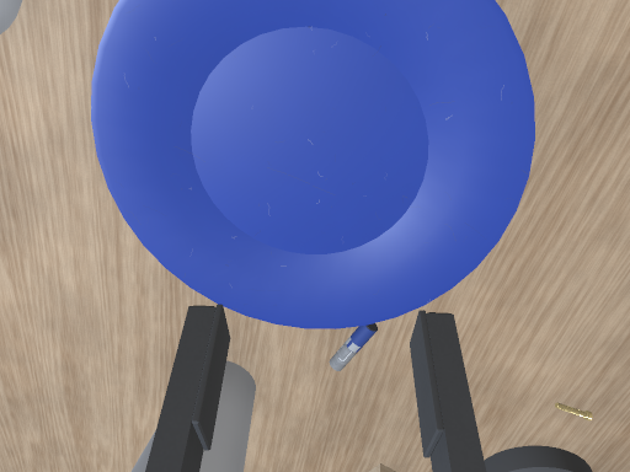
Do I correct left or right to get aligned with the battery at pixel (352, 346)?
=> right
Do I correct left or right to get aligned with the bolt at pixel (575, 411)?
=> right
Do I correct left or right to get aligned with the surface at (614, 459)?
=> right
